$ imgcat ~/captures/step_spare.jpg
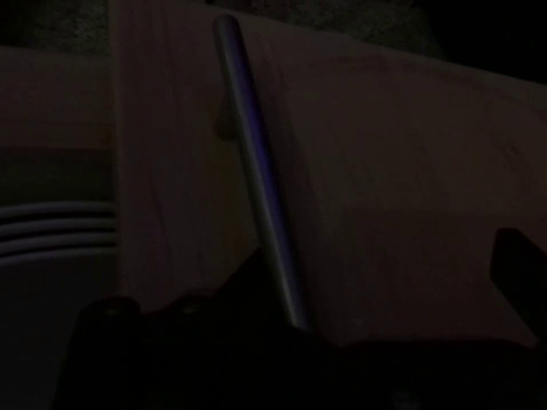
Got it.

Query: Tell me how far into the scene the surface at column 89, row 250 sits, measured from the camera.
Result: ~213 mm
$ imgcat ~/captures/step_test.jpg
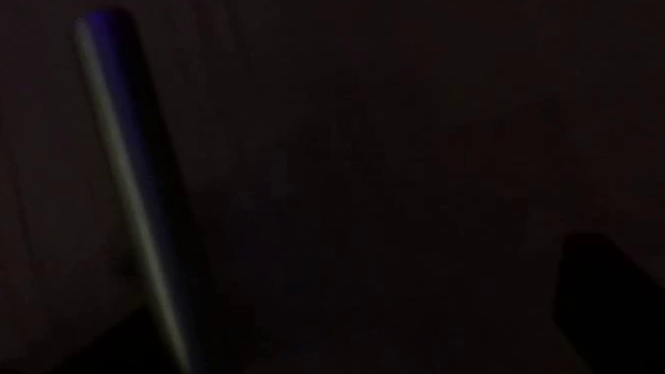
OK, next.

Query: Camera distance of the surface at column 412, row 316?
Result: ~188 mm
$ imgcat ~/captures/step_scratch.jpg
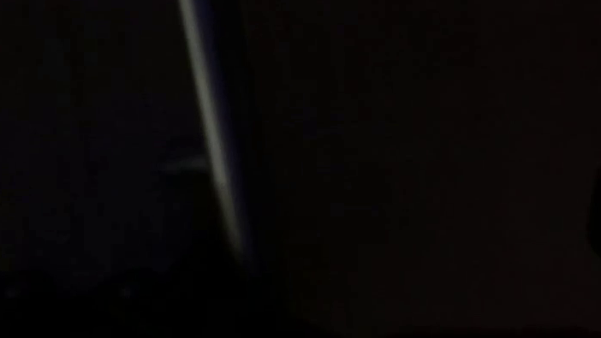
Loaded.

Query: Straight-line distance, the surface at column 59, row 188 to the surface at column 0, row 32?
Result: ~35 mm
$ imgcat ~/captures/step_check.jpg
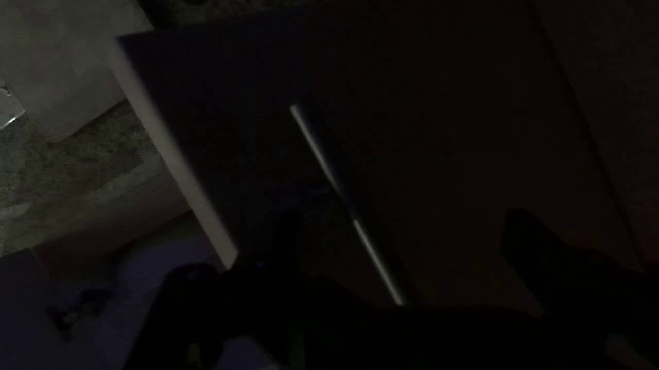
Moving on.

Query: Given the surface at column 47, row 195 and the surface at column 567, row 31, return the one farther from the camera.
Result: the surface at column 47, row 195
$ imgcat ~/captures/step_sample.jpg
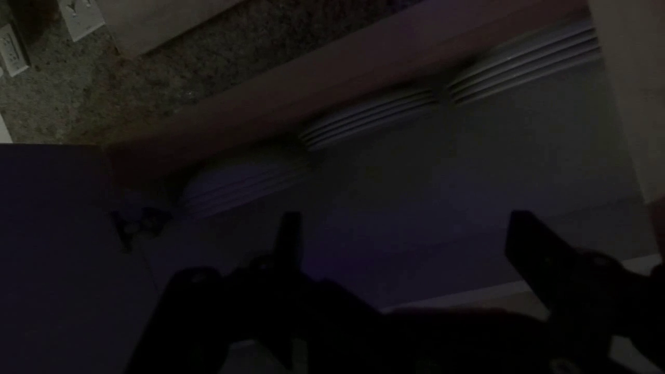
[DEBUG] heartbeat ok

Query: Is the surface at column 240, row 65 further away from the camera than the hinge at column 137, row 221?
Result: yes
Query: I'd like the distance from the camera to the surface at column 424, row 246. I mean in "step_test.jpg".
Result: ~196 mm
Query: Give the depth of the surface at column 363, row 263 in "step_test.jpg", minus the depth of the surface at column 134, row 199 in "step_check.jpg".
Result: -362 mm
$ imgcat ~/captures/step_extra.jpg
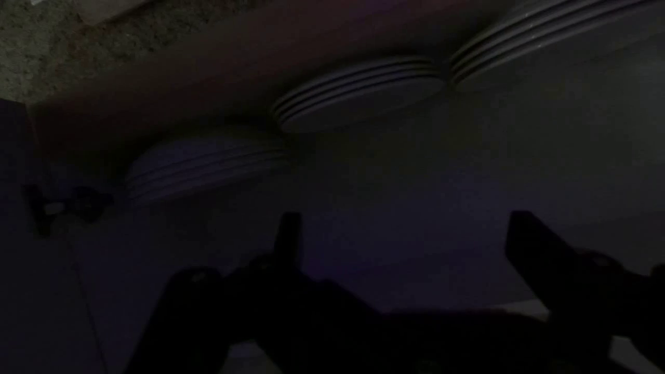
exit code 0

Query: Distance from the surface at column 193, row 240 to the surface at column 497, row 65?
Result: ~563 mm
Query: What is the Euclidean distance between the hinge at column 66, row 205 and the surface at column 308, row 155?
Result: ~332 mm
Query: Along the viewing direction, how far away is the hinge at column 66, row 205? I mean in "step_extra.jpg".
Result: ~463 mm
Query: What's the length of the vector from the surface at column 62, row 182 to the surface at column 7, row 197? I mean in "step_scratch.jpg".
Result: ~11 mm
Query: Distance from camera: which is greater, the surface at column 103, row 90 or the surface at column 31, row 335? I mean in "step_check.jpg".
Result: the surface at column 103, row 90
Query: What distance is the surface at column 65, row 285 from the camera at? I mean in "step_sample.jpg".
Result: ~425 mm
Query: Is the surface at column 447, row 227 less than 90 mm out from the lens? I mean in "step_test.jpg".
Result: no
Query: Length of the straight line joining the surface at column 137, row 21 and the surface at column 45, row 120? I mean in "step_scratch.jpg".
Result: ~32 mm
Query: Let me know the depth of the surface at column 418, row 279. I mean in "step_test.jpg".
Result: ~192 mm
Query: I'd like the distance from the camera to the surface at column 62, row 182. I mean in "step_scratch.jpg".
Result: ~137 mm
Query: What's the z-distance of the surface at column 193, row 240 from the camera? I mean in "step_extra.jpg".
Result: ~689 mm
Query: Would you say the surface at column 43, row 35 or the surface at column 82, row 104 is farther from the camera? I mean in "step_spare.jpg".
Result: the surface at column 43, row 35
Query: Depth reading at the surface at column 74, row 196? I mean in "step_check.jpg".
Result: ~924 mm
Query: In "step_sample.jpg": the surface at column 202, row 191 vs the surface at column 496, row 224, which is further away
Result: the surface at column 496, row 224
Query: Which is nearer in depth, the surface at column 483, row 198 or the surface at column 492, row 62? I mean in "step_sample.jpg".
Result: the surface at column 492, row 62
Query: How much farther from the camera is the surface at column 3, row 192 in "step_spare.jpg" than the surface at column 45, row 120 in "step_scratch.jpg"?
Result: 80 mm
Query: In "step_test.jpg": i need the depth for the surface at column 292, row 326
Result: ~174 mm
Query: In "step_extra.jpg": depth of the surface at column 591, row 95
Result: ~525 mm
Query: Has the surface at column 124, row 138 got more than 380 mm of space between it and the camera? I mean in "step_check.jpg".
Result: yes
